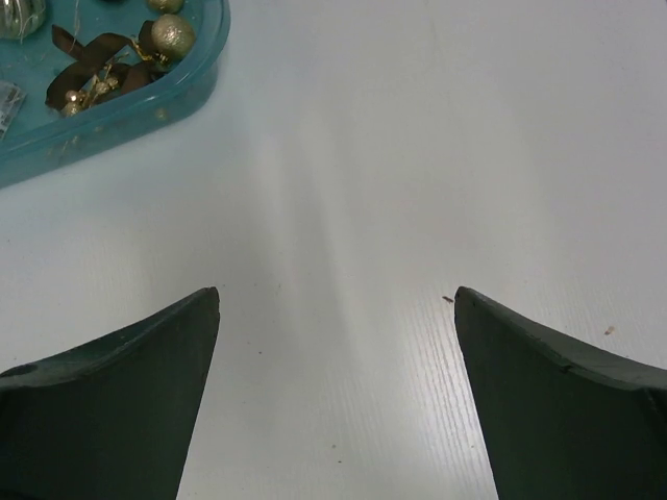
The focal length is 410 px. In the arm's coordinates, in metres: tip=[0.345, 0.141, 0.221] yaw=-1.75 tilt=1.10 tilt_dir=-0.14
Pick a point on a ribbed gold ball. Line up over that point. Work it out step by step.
Ribbed gold ball: pixel (172, 33)
Going straight down, the gripper lands at: (351, 320)
Error right in the picture ≈ -0.159 m
Error up in the picture ≈ 0.262 m
Picture right, in the arm's axes = (cos(yaw), sin(yaw)) = (cos(-1.75), sin(-1.75)) = (-0.178, -0.984)
Picture up, in the arm's axes = (-sin(yaw), cos(yaw)) = (0.984, -0.178)
Move = error right × picture right + error up × picture up = -0.159 × (-0.178, -0.984) + 0.262 × (0.984, -0.178) = (0.286, 0.110) m
New position = tip + move = (0.345, 0.141) + (0.286, 0.110) = (0.631, 0.251) m
Length of the move = √(0.286² + 0.110²) = 0.306 m
Lined up already (within 0.02 m)? 0.306 ≥ 0.02, so no
